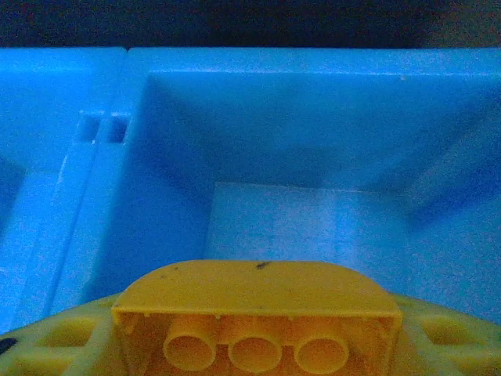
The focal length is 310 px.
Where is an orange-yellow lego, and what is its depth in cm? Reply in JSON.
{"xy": [257, 294], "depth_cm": 6.9}
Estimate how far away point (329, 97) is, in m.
0.12
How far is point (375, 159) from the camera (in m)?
0.16
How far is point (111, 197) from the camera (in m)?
0.10
